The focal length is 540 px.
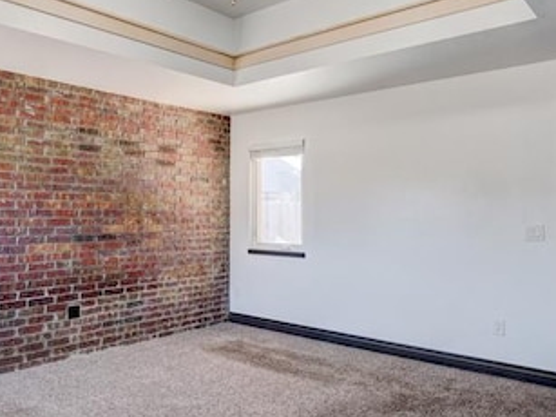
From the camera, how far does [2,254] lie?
13.0 ft

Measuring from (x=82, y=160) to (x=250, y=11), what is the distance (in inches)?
75.5

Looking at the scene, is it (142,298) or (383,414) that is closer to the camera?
(383,414)

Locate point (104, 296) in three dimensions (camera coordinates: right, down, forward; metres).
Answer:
(-1.60, 0.81, 4.73)

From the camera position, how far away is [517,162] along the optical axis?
4423 millimetres

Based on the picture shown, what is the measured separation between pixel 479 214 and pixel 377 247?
0.91m

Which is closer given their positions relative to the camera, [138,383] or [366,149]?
[138,383]

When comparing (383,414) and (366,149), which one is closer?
(383,414)

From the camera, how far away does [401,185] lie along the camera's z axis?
497 centimetres

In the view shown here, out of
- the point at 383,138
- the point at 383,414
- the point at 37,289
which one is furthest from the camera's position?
the point at 383,138

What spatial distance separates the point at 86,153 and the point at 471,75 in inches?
129

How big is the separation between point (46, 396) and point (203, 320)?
242 centimetres

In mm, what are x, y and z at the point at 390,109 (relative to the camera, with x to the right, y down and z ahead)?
(976, -884, 5039)

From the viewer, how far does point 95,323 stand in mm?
4638

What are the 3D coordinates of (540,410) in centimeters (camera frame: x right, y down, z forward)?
(164, 129, 366)

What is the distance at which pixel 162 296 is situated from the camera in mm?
5301

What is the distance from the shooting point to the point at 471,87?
4.61 meters

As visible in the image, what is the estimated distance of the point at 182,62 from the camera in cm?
419

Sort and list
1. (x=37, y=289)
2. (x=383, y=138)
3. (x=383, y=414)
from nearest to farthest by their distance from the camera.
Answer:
1. (x=383, y=414)
2. (x=37, y=289)
3. (x=383, y=138)

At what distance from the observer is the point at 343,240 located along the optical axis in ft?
17.3

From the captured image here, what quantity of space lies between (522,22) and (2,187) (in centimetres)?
375

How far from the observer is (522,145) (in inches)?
173

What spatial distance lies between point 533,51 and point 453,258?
5.46 ft
